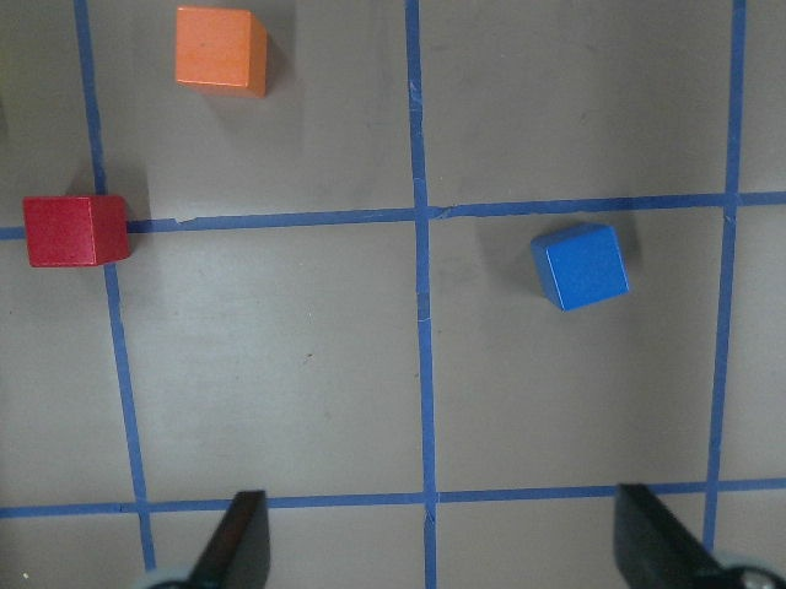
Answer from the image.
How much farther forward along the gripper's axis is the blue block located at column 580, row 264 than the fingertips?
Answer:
24.2 centimetres
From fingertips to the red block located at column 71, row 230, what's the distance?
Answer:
35.2 centimetres
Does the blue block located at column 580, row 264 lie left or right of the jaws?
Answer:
Right
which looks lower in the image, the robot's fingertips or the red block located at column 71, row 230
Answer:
The robot's fingertips
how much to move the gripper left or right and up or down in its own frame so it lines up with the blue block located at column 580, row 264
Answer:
Right 11.6 centimetres, up 5.7 centimetres
